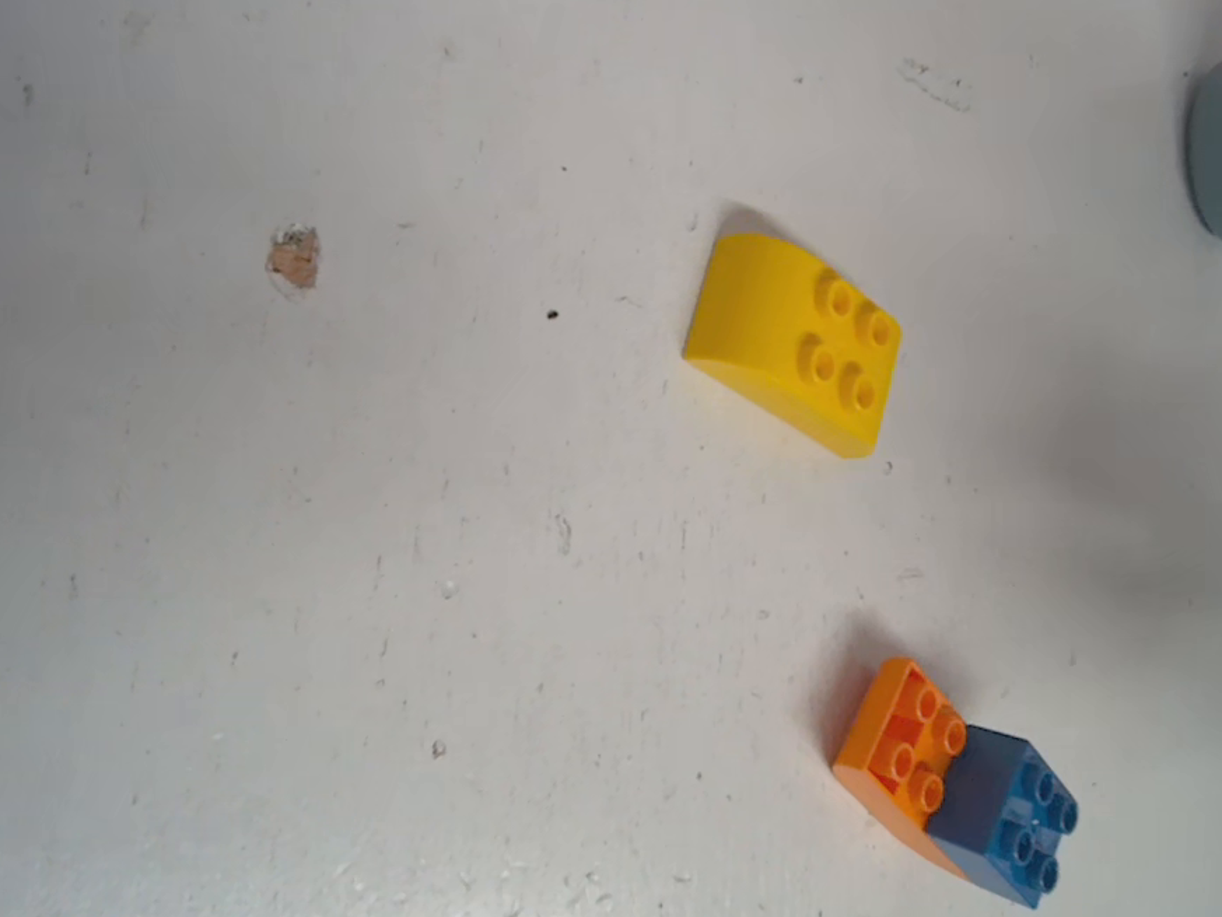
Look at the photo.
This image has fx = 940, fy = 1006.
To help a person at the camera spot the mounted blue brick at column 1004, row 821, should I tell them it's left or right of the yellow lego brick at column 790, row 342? right
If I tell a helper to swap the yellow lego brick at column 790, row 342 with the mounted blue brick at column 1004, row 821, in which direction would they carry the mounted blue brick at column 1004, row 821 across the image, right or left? left
